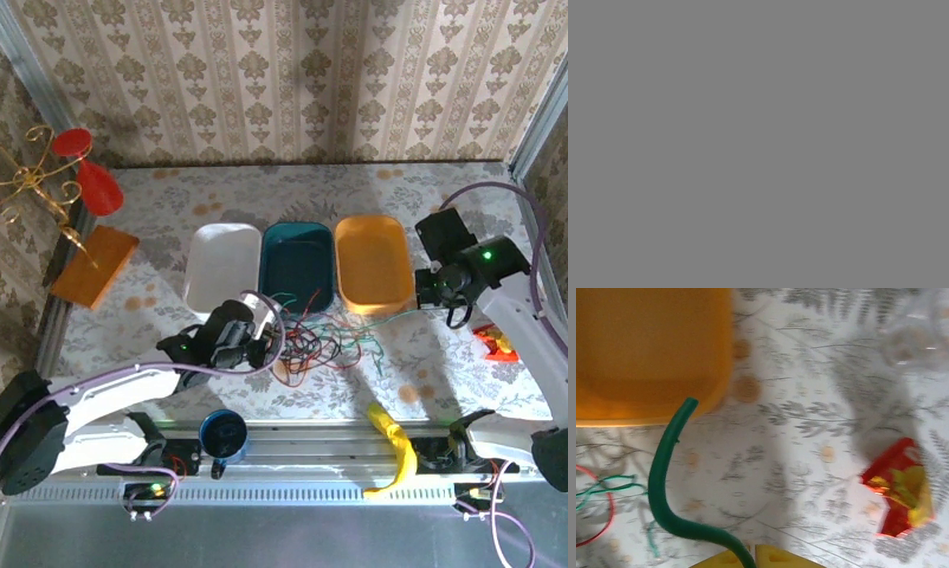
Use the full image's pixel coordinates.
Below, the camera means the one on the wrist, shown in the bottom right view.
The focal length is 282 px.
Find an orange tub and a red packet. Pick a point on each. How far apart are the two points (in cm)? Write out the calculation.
Orange tub: pixel (625, 345), depth ≈ 26.4 cm
Red packet: pixel (898, 489), depth ≈ 25.4 cm
Difference in the image plane ≈ 28.7 cm
Depth difference = 26.4 - 25.4 = 1.0 cm
Distance = √(difference in the image plane² + depth difference²) = √(28.7² + 1.0²) = 28.7 cm
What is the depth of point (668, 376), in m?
0.270
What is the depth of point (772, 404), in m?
0.283
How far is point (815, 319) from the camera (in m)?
0.280
